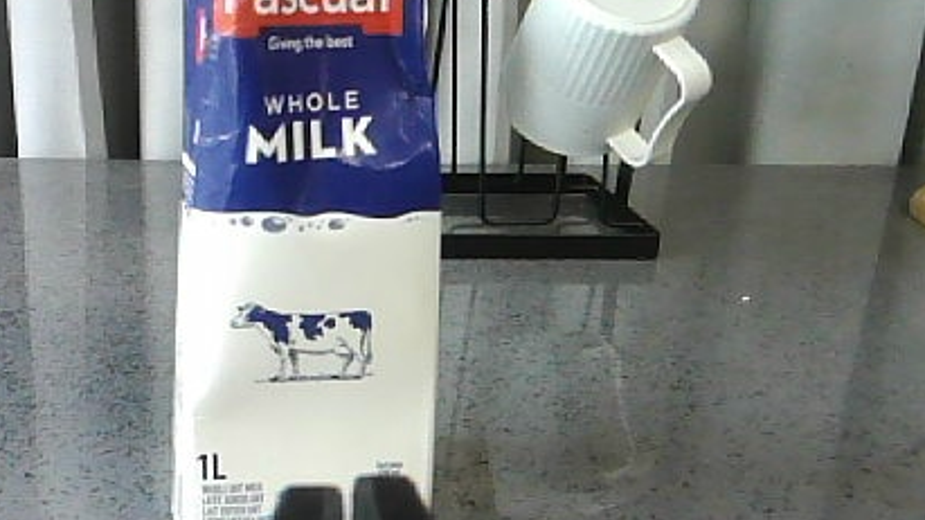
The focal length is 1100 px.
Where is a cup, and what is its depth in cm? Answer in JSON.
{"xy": [599, 39], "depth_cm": 52.8}
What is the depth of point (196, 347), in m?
0.301
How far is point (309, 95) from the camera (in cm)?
28.0
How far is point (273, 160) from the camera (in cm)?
28.3
